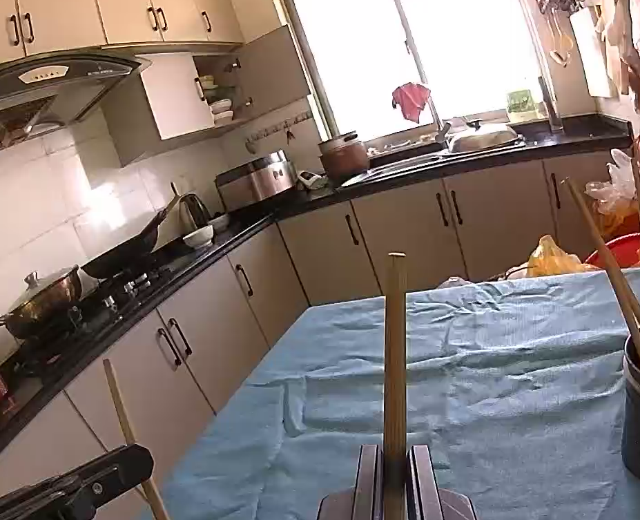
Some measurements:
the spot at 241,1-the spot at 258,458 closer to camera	The spot at 258,458.
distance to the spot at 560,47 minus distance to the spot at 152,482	1.3 metres.
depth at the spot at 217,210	2.2 metres.
